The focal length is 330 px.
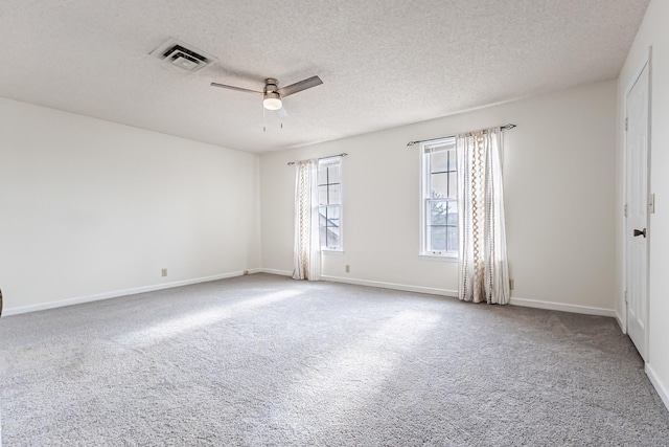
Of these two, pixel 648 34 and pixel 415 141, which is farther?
pixel 415 141

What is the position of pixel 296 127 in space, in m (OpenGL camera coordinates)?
(-0.58, 1.46, -4.99)

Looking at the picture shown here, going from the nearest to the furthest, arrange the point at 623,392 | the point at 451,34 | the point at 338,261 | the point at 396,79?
the point at 623,392, the point at 451,34, the point at 396,79, the point at 338,261

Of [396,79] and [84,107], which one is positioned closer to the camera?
[396,79]

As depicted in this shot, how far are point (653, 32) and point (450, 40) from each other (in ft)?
4.33

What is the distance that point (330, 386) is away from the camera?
2125 mm

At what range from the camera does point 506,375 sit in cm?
226

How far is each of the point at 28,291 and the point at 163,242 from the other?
1724 mm

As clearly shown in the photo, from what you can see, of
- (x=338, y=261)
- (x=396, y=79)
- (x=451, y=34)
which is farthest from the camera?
(x=338, y=261)

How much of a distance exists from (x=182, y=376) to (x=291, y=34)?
8.79 ft

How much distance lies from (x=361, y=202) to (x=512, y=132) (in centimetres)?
238

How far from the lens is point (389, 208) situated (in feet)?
16.8

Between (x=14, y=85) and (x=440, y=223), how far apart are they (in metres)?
5.32

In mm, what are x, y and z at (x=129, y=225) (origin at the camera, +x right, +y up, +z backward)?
(-3092, -31, -4934)

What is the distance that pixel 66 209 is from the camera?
4.31 m

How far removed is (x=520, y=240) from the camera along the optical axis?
4.03 meters

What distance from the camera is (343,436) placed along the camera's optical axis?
1650 millimetres

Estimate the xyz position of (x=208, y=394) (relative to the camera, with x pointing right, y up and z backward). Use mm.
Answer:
(-789, -1067, -2053)

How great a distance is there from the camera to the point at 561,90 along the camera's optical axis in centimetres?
372

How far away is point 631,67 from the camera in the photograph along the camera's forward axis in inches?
111

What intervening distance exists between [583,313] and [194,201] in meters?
5.83

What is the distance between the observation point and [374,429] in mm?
1694

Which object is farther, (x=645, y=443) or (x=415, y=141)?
(x=415, y=141)
